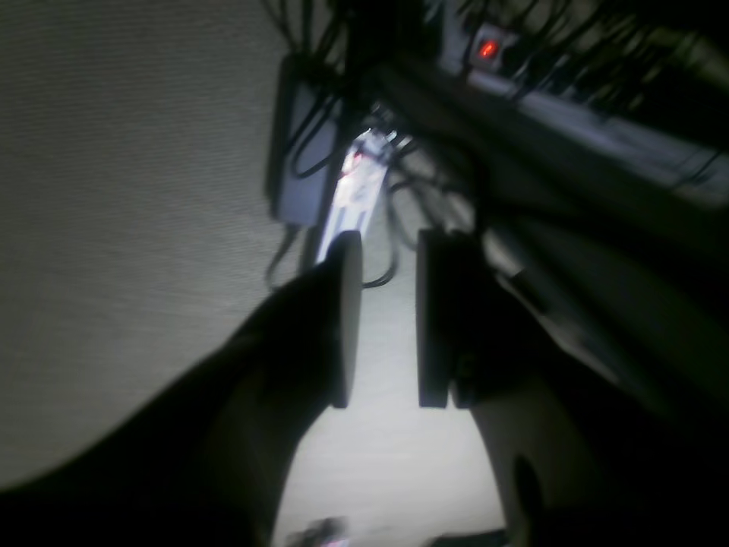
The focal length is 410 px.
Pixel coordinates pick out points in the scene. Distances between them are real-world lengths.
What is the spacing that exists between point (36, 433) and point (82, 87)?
0.67 m

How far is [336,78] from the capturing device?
0.51m

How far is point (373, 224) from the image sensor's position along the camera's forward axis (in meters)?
0.67

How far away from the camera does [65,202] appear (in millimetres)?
588

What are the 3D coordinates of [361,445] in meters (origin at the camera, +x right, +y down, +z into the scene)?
(-0.003, 0.417, 1.000)

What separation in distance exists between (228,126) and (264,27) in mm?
129

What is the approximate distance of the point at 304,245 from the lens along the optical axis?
67.1cm

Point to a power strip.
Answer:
[487,49]

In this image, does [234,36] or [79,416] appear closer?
[234,36]

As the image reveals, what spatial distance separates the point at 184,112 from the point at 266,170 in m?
0.12

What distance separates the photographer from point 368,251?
0.69m

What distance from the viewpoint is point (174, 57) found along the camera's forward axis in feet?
1.67

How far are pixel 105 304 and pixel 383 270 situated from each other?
1.457ft

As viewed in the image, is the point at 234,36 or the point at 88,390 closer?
the point at 234,36

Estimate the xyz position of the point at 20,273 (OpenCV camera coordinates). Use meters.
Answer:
(-0.493, 0.000, 0.638)

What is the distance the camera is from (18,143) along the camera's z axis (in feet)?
1.78

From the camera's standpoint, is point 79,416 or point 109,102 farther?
point 79,416

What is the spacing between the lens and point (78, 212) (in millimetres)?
599
